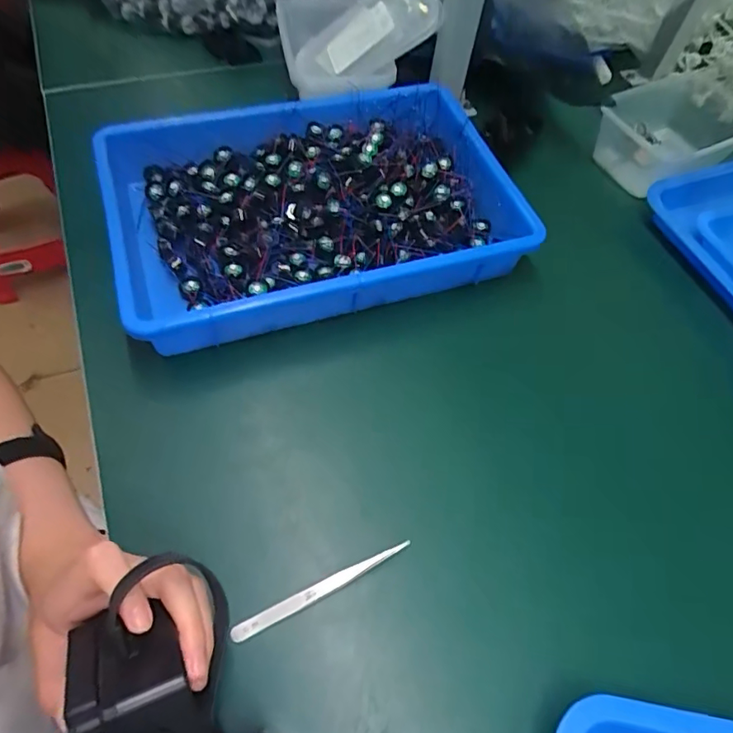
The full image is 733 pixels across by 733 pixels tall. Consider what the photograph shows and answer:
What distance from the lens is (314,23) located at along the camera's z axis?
0.654m

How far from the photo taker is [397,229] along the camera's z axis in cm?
50.2

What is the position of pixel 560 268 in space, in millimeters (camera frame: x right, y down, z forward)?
(219, -110, 590)

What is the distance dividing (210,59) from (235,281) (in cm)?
39.4

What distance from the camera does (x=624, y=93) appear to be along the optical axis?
0.595 m

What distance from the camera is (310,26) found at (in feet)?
2.156

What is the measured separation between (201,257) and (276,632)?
31.8cm

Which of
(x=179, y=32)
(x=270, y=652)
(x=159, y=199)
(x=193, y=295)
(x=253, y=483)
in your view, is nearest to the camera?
(x=270, y=652)

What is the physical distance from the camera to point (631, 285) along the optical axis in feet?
1.865

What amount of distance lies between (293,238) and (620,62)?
546 millimetres

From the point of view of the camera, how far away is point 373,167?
0.521 meters

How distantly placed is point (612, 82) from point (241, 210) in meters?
0.519

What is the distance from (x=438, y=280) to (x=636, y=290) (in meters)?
0.247

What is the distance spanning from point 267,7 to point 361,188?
1.075 ft

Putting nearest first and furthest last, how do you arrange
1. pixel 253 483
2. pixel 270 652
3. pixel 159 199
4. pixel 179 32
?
1. pixel 270 652
2. pixel 253 483
3. pixel 159 199
4. pixel 179 32

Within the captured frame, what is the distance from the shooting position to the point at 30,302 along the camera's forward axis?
124.8 cm

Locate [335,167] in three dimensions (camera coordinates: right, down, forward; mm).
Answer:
(-30, -193, 511)

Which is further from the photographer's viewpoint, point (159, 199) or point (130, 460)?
point (159, 199)

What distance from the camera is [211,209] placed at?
495 mm

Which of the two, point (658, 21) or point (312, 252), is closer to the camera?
point (312, 252)

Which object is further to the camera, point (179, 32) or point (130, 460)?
point (179, 32)

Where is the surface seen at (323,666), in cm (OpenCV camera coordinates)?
(-2.7, 19.3, 33.8)

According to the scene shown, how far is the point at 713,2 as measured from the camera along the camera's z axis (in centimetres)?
70.0
